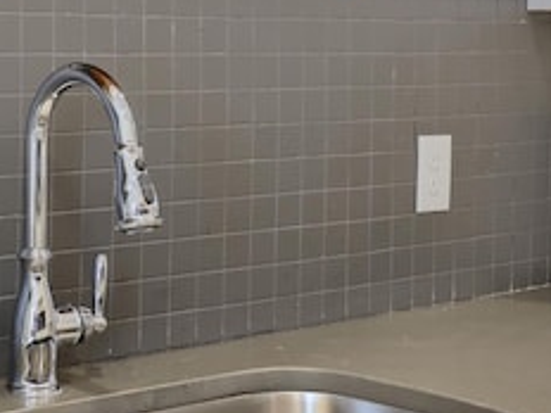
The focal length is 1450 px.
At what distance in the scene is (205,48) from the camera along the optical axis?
6.24 feet

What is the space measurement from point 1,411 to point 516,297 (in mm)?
1050

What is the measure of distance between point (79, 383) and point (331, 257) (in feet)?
1.74

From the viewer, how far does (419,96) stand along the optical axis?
7.27 ft

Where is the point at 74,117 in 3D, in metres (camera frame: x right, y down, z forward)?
(-0.24, -0.11, 1.76)

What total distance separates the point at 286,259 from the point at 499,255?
19.2 inches

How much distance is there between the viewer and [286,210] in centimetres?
203

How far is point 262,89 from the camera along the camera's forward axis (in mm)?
1981

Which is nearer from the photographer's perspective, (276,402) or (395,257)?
(276,402)

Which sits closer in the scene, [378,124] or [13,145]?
[13,145]

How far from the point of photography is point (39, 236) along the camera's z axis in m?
1.61

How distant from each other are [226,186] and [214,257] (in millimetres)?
96

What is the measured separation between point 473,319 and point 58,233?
2.30 feet

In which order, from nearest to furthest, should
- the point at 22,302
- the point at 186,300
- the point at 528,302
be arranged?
the point at 22,302 < the point at 186,300 < the point at 528,302

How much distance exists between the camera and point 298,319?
2.07 meters

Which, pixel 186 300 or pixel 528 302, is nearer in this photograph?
pixel 186 300

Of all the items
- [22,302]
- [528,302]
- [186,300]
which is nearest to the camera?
[22,302]

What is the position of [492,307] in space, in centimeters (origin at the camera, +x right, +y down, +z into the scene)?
(33, 15, 228)

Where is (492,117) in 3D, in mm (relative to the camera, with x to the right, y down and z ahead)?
(342, -143, 2351)

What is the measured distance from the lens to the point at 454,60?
2273 millimetres

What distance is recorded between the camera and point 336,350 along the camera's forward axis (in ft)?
6.36

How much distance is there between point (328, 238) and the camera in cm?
210

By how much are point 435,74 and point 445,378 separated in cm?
61
